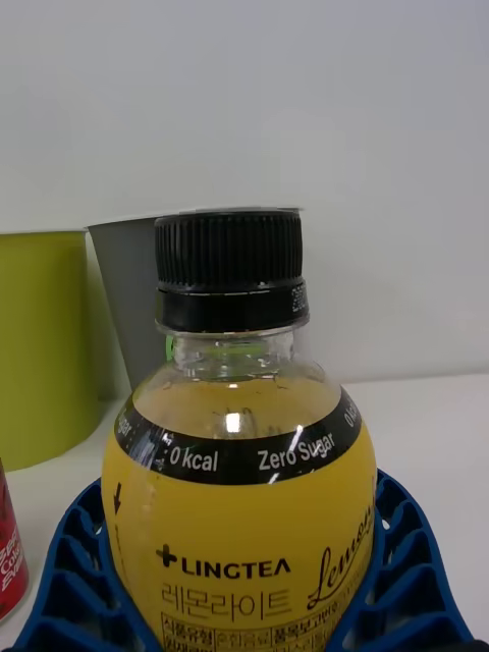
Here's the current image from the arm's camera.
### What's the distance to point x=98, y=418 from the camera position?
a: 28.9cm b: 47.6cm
b

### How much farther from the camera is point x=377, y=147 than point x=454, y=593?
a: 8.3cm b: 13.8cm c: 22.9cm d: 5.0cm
c

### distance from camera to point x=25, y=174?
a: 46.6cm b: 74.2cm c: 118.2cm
a

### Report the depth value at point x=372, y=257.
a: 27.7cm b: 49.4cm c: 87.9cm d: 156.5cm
b

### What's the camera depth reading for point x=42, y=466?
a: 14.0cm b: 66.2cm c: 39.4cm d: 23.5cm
c

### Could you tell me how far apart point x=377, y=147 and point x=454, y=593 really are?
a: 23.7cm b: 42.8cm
b

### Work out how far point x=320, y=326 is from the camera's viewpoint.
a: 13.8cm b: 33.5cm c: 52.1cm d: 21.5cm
c

